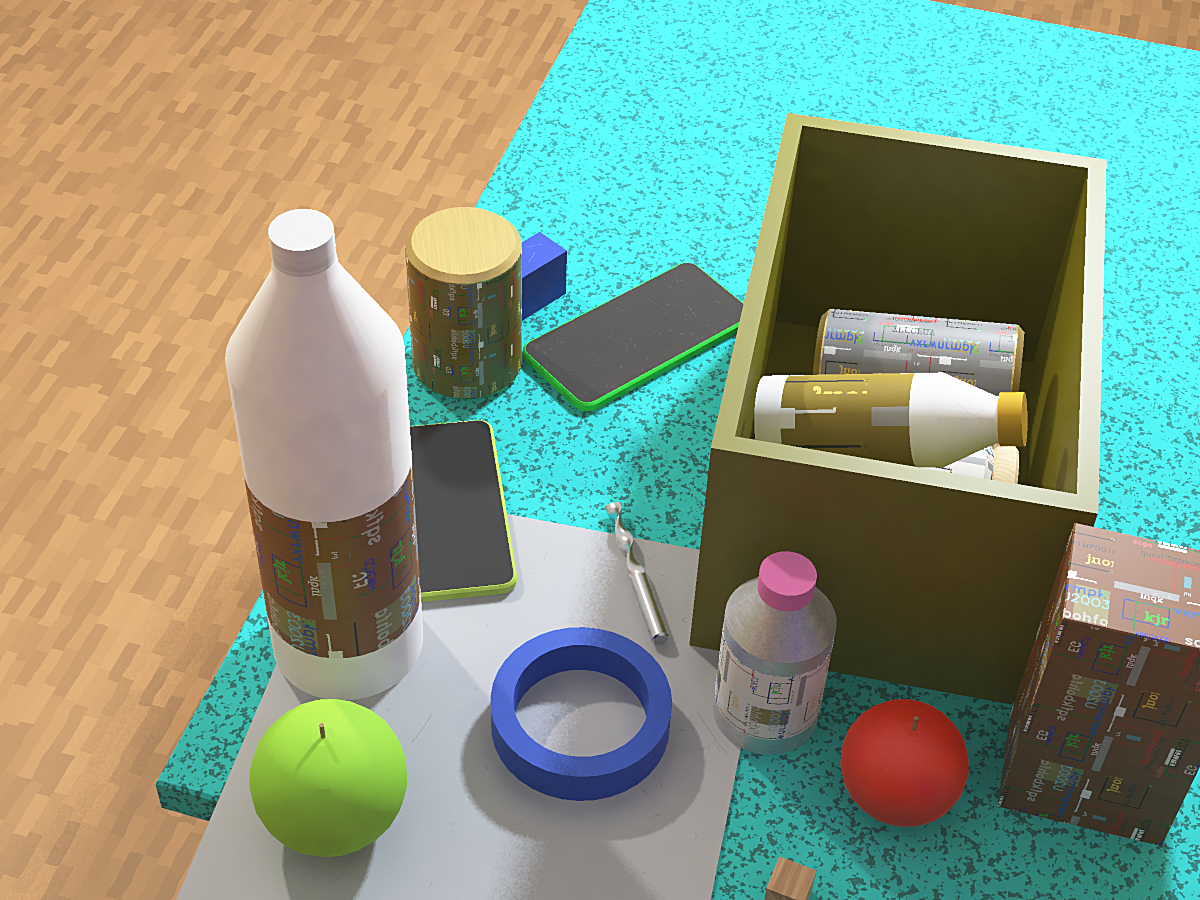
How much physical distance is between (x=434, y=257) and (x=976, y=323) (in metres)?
0.337

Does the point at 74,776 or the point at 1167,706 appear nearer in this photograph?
the point at 1167,706

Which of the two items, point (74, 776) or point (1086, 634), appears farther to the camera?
point (74, 776)

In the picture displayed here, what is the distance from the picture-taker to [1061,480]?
1.000 metres

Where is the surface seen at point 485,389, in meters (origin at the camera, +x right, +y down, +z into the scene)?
(-0.076, -0.040, 1.201)

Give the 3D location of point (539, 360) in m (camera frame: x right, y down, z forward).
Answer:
(-0.041, -0.060, 1.225)

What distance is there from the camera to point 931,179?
1152 millimetres

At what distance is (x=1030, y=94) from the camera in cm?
146.6

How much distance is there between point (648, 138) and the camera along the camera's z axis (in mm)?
1411

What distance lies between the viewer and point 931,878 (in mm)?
973

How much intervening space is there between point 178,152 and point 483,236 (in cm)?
164.6

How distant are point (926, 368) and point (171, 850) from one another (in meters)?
1.124

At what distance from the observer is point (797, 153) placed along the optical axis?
1144 mm

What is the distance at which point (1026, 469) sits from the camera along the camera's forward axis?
117.4cm

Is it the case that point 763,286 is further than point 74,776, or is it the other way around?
point 74,776

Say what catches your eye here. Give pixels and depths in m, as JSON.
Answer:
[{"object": "can", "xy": [465, 302], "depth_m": 1.141}, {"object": "bottle", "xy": [888, 416], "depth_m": 0.996}]

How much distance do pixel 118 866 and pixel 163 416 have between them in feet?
2.124

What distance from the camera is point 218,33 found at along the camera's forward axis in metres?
2.889
